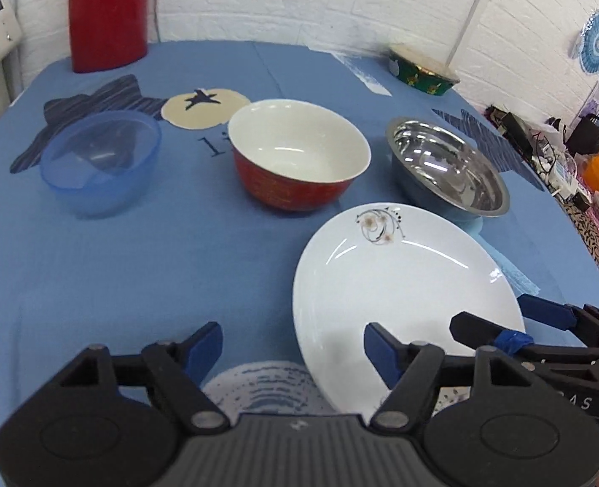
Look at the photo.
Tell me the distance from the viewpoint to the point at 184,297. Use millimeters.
The point at 184,297 sits about 184 millimeters away.

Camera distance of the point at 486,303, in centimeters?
21.0 centimeters or so.

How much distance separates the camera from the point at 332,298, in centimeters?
The depth is 19.3 centimeters.

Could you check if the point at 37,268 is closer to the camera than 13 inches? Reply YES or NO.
YES

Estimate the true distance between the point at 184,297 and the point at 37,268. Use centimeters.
Roughly 11.8 centimeters in a straight line.

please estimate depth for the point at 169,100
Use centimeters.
31.9 centimeters, roughly.

